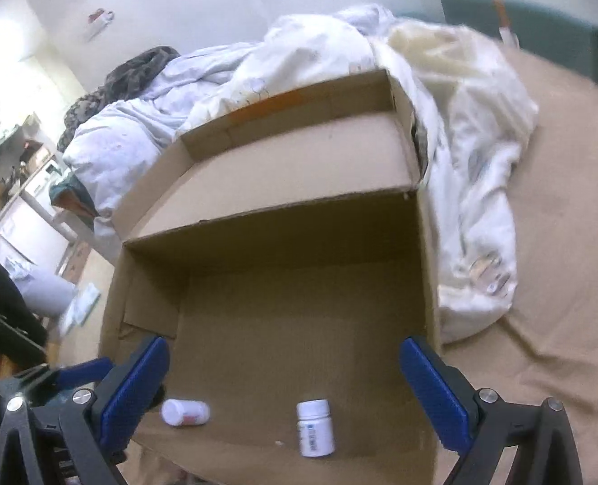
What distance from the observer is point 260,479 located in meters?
0.127

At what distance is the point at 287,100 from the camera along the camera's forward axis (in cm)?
29.8

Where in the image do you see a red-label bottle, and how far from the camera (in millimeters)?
[186, 413], 210 millimeters

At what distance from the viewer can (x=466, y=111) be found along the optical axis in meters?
0.273

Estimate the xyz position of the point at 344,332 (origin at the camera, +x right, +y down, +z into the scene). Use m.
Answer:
(0.040, 0.078, 0.231)

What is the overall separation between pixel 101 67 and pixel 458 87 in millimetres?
1865

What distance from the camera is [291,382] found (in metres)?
0.226

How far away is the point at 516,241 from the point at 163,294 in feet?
1.308

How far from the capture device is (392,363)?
0.661 feet

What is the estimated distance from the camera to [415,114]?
6.03 inches

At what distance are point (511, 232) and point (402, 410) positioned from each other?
0.644ft

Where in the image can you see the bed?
(569, 307)

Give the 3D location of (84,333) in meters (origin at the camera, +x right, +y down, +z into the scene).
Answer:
(-1.213, 0.500, 1.160)

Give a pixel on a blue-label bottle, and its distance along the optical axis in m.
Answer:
(315, 427), 0.173 m

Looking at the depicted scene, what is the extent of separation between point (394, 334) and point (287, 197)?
14.0 centimetres

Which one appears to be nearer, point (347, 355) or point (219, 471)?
point (219, 471)

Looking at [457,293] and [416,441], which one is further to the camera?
[457,293]

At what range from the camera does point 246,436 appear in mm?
207

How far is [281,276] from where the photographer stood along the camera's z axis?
28.0cm
